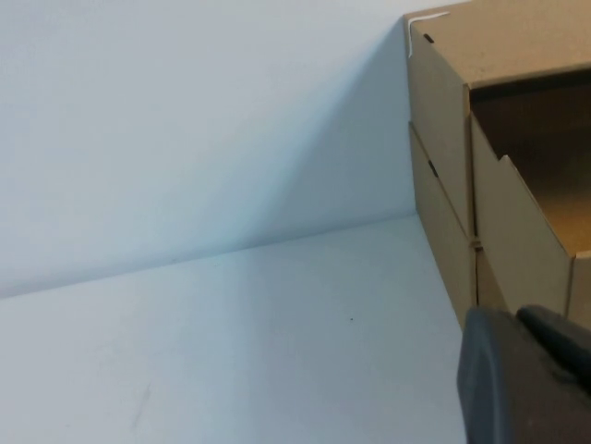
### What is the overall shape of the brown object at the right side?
Boxy, with straight edges

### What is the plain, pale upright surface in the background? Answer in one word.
Wall

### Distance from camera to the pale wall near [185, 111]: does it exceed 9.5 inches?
yep

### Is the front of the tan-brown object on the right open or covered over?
Open, at least partly

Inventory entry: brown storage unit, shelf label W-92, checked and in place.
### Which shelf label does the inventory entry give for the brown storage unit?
The entry gives the shelf label as W-92.

